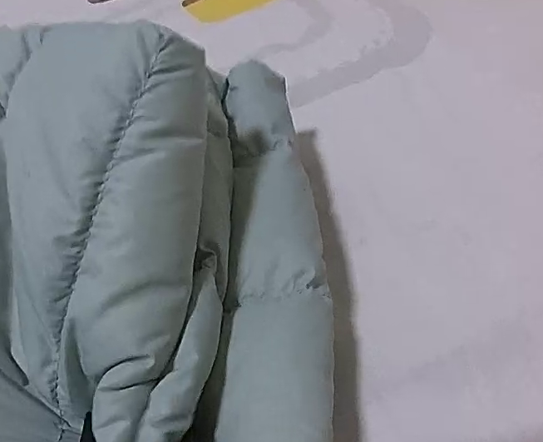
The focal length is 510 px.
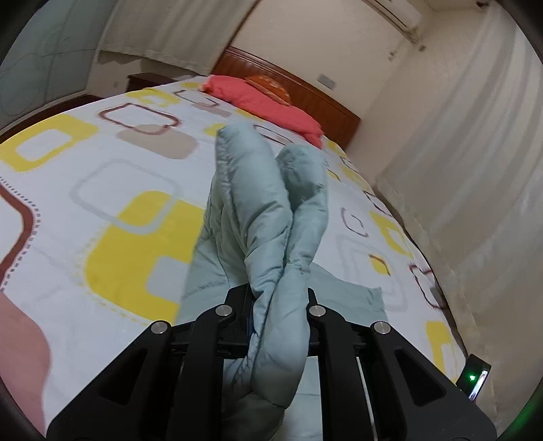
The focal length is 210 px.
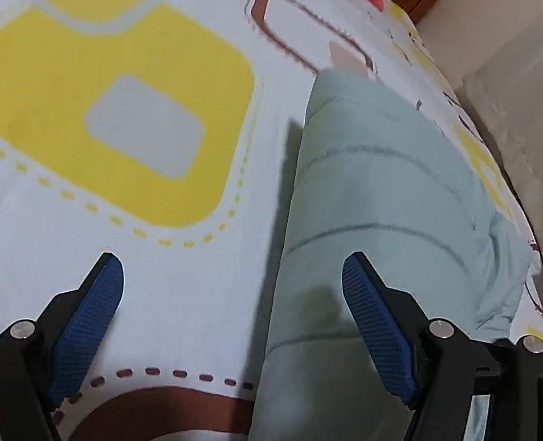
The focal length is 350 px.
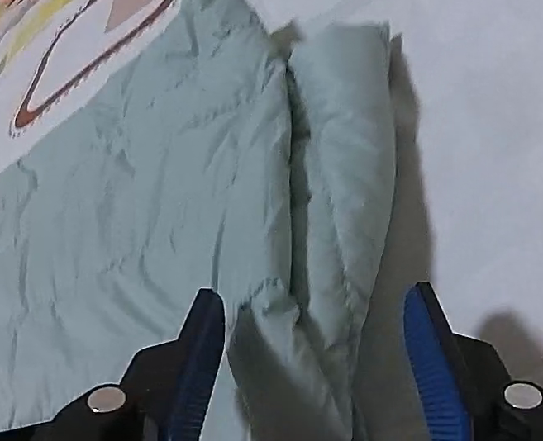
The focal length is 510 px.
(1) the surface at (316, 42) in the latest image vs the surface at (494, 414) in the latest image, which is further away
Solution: the surface at (316, 42) in the latest image
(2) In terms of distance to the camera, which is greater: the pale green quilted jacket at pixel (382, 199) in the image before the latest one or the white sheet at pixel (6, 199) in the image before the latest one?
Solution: the pale green quilted jacket
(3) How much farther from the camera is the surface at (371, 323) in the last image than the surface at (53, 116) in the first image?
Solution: 3.4 centimeters
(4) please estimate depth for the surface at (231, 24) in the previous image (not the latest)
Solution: 31.7 centimeters
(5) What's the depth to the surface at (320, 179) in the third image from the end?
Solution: 12.3 centimeters
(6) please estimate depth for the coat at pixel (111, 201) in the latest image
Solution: 21.8 centimeters
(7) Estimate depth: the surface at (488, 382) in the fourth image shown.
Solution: 8.0 centimeters
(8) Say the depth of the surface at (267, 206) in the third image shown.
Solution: 22.3 centimeters
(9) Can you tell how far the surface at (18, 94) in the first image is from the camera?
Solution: 13.6 centimeters
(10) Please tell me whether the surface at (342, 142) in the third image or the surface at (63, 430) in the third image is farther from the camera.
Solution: the surface at (342, 142) in the third image
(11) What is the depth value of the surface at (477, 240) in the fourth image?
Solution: 15.4 centimeters
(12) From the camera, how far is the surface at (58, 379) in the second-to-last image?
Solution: 6.2 centimeters
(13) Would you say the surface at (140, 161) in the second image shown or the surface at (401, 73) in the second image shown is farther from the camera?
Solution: the surface at (401, 73) in the second image shown
